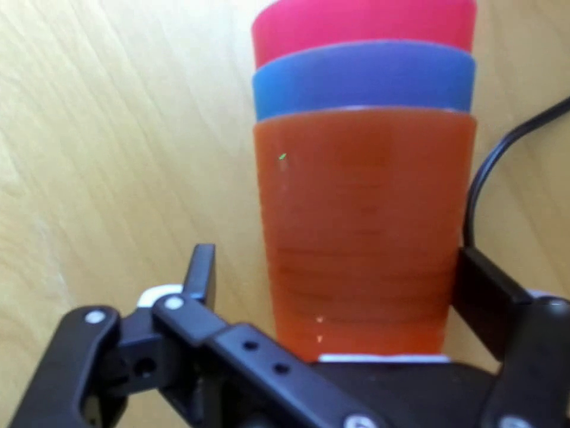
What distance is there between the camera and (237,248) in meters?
0.196

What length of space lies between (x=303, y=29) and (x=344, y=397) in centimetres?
10.0

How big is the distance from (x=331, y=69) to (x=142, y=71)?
117mm

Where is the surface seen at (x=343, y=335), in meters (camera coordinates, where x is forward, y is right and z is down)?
(0.138, 0.018, 0.038)

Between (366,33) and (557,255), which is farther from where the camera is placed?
(557,255)

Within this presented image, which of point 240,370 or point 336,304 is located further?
point 336,304

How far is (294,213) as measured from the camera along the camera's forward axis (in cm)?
13.7

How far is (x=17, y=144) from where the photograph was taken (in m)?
0.204

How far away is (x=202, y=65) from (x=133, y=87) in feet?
0.114

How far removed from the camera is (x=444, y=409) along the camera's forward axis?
85mm

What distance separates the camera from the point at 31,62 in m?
0.207

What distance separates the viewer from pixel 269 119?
0.139m

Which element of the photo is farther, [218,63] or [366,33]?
[218,63]

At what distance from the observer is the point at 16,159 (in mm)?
204

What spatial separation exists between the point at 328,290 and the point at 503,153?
0.358ft

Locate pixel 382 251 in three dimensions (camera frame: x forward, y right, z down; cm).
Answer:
(13.2, 2.9, 1.1)

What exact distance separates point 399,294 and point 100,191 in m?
0.143

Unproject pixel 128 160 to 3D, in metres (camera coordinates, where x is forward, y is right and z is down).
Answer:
(0.201, -0.074, -0.025)

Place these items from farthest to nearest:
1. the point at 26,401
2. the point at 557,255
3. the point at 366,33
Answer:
the point at 557,255 → the point at 366,33 → the point at 26,401

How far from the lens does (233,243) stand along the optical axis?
0.644ft

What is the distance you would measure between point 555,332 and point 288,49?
10.1cm

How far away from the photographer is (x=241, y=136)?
200 millimetres

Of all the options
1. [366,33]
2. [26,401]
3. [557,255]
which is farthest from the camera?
[557,255]
